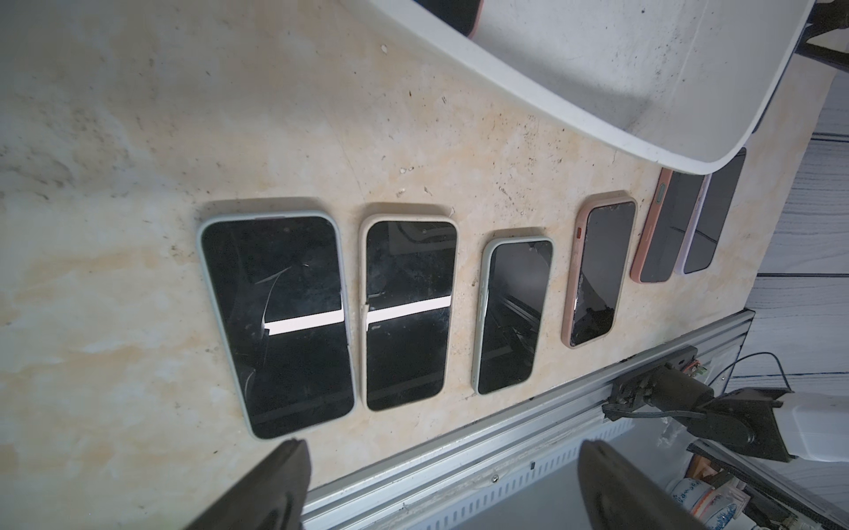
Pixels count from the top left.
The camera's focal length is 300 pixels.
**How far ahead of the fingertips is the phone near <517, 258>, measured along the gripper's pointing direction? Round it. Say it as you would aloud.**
seventeen centimetres

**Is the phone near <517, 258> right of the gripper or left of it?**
right

